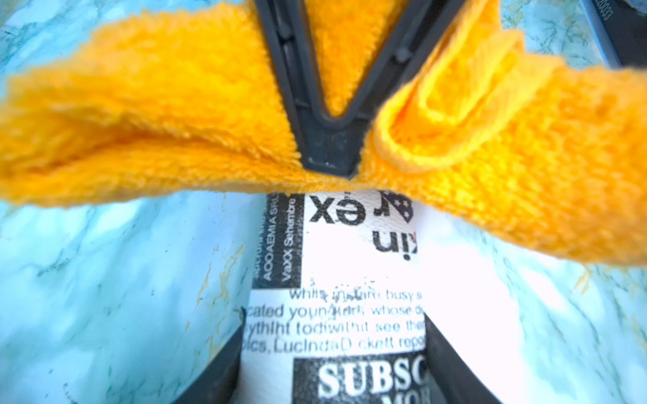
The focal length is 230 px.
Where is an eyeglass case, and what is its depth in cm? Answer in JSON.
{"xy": [350, 280], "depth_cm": 6.8}
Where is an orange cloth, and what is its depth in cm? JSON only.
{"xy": [175, 123], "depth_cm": 5.4}
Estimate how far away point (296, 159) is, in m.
0.066
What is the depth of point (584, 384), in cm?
9.7
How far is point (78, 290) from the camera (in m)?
0.118
